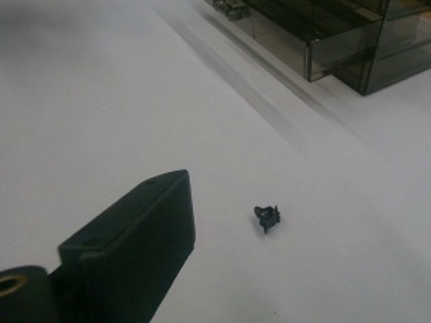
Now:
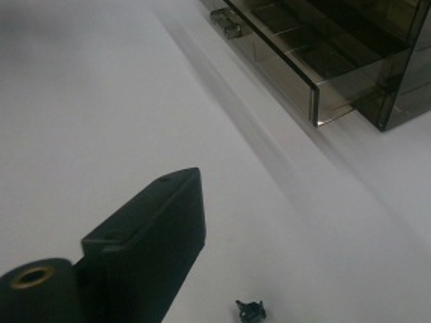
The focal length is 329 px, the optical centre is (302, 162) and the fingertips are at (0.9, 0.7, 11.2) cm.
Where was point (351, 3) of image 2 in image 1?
out of view
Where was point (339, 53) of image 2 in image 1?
[324, 33]
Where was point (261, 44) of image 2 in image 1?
[260, 20]
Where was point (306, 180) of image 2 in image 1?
[303, 129]
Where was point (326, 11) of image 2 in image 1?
out of view
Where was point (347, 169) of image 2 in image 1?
[337, 123]
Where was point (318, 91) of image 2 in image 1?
[312, 48]
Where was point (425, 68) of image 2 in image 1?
[395, 42]
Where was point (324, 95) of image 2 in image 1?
[316, 55]
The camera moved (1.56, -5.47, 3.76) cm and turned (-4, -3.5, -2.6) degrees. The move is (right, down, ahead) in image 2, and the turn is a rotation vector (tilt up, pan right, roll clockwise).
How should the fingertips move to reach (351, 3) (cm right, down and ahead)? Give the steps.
Same point in image 1: out of view, so can't triangulate
Depth ~ 23.0 cm
Right of the camera = (x - centre x) * depth / focal length = (351 - 302) * 23.0 / 329 = 3.4 cm
Down from the camera = (y - centre y) * depth / focal length = (3 - 162) * 23.0 / 329 = -11.1 cm
From the fingertips = (right, down, depth) - fingertips = (3.4, -11.1, 23.0) - (0.9, 0.7, 11.2) = (2.5, -11.8, 11.8) cm
Between the fingers? no
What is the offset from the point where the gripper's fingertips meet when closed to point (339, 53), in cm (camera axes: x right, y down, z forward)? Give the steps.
Same point in image 1: (324, 33)
Lens distortion: small
With the camera's turn undone = (324, 33) rotated by (4, 3.5, 2.6) degrees = (352, 6)
Parallax in y = 6 - 53 = -47 px
Pixels from centre = 6 - 162 = -156 px
Depth = (focal length * move down - pixels from centre * move ahead) / parallax = (329 * (-5.47) - (-156) * 3.76) / (-47) = (-1799.63 - (-586.56)) / (-47) = -1213.07 / (-47) = 25.8 cm
Right of the camera = (x - centre x) * depth / focal length = (339 - 302) * 25.8 / 329 = 2.9 cm
Down from the camera = (y - centre y) * depth / focal length = (53 - 162) * 25.8 / 329 = -8.5 cm
From the fingertips = (right, down, depth) - fingertips = (2.9, -8.5, 25.8) - (0.9, 0.7, 11.2) = (2.0, -9.2, 14.6) cm
Between the fingers? no
